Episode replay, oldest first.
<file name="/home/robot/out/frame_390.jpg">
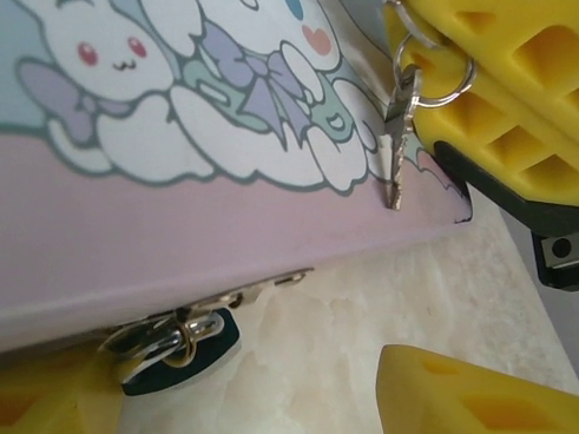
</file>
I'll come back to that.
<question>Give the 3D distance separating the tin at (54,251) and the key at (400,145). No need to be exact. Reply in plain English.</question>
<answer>About 7 centimetres apart.</answer>
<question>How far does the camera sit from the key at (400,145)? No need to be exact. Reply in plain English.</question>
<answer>I'd estimate 9 centimetres.</answer>
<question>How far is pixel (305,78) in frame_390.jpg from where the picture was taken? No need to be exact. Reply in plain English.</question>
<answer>I'd say 8 centimetres.</answer>
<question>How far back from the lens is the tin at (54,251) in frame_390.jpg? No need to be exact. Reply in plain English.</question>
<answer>Somewhere near 4 centimetres.</answer>
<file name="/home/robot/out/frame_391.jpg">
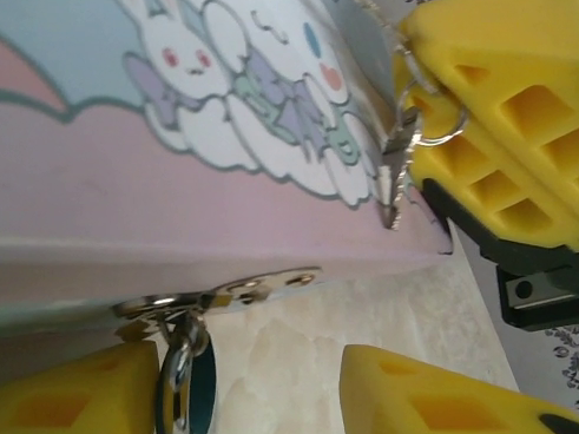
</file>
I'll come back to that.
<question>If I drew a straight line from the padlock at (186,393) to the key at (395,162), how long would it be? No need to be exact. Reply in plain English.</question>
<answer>It's about 6 centimetres.</answer>
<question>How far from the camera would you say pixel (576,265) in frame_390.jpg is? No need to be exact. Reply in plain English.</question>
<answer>Estimated at 14 centimetres.</answer>
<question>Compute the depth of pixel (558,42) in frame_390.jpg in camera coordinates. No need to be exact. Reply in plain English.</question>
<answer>The depth is 8 centimetres.</answer>
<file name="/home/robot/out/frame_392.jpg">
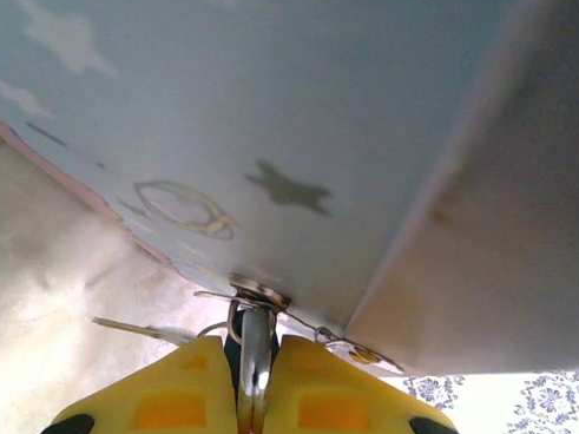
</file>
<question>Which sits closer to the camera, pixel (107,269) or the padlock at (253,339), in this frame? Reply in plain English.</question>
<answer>The padlock at (253,339) is in front.</answer>
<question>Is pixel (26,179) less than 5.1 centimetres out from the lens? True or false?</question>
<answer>false</answer>
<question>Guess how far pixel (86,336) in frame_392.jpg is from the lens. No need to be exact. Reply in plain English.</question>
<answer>It's about 13 centimetres away.</answer>
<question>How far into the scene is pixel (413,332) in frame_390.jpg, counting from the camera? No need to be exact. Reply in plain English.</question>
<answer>Close to 24 centimetres.</answer>
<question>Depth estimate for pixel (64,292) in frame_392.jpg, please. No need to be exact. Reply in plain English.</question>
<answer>Close to 11 centimetres.</answer>
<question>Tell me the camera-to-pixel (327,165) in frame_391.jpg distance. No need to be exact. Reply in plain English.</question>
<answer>It's roughly 8 centimetres from the lens.</answer>
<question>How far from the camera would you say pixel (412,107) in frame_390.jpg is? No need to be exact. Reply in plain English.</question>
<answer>About 9 centimetres from the camera.</answer>
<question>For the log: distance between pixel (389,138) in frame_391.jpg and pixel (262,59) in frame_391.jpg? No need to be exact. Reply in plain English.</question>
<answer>About 5 centimetres, straight-line.</answer>
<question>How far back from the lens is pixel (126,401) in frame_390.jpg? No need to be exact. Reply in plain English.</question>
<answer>About 11 centimetres from the camera.</answer>
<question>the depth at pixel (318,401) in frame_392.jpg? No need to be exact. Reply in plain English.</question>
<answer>Maybe 7 centimetres.</answer>
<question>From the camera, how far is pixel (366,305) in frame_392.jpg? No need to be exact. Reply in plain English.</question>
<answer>It's roughly 7 centimetres from the lens.</answer>
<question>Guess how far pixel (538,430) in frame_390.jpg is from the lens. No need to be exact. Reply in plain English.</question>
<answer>Its depth is about 7 centimetres.</answer>
